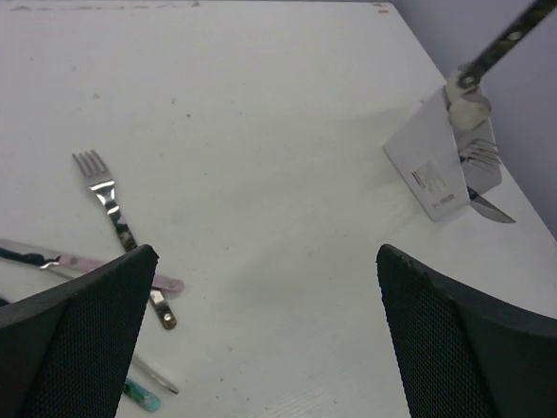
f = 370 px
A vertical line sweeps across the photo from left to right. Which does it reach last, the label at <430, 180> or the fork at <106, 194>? the label
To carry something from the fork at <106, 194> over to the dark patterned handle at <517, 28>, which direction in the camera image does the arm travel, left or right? right
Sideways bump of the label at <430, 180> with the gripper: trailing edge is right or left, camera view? left
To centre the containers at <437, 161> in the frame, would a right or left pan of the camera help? right
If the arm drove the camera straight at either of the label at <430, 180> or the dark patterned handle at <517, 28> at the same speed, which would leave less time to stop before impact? the dark patterned handle
